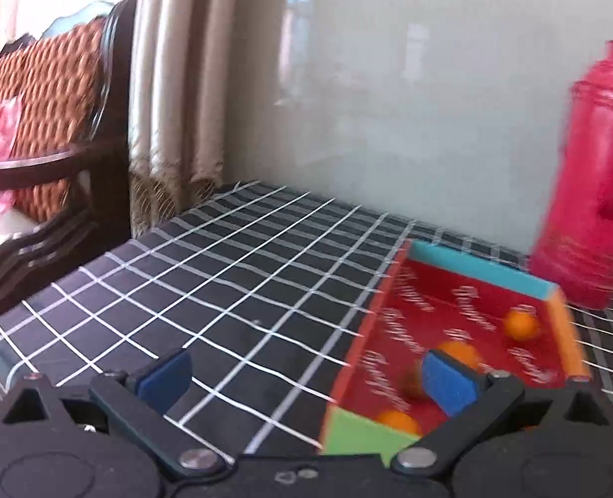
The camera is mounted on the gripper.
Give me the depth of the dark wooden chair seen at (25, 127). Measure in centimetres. 72.8
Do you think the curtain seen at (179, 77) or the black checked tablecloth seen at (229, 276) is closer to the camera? black checked tablecloth
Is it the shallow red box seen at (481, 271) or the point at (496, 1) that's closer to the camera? shallow red box seen at (481, 271)
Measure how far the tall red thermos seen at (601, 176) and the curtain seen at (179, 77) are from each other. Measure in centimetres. 63.1
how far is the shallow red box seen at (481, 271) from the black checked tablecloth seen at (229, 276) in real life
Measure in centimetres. 25.3
